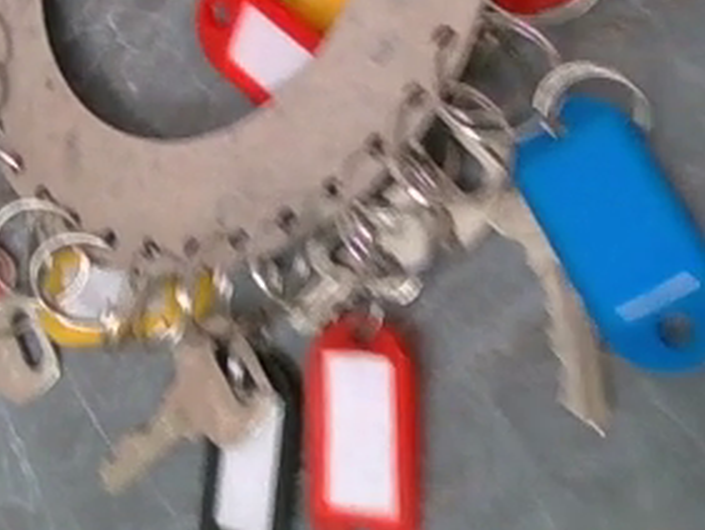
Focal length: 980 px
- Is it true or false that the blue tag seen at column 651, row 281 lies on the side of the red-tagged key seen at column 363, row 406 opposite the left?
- True.
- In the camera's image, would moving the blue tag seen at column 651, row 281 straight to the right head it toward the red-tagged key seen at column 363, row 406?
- No.
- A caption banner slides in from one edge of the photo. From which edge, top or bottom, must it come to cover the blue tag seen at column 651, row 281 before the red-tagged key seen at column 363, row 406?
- Top.
